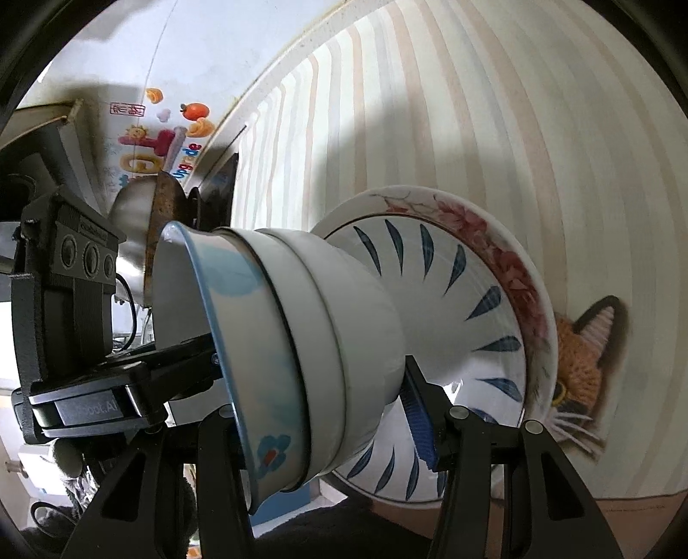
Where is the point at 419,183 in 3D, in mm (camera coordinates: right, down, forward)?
(51, -73, 162)

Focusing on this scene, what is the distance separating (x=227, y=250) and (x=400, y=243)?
0.10m

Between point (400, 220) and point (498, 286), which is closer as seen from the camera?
point (498, 286)

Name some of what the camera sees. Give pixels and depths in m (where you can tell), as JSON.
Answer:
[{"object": "striped cloth", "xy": [559, 129]}, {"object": "metal pot", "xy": [133, 214], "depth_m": 0.340}]

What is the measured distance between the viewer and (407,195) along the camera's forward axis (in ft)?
0.41

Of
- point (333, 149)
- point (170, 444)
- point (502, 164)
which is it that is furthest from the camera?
point (333, 149)

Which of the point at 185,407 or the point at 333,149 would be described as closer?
the point at 185,407

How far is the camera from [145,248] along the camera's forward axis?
350mm

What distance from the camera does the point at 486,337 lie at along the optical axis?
0.11m

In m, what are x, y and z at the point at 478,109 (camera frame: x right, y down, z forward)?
(0.088, -0.118, 0.125)

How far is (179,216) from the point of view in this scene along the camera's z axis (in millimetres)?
395

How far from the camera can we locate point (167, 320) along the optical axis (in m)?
0.11

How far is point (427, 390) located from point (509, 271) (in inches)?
2.19

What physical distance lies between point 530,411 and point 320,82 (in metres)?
0.36

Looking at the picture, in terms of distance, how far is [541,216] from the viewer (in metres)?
0.11

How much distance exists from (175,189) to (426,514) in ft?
1.90

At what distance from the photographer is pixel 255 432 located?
5.1cm

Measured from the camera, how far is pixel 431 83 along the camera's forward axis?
0.479ft
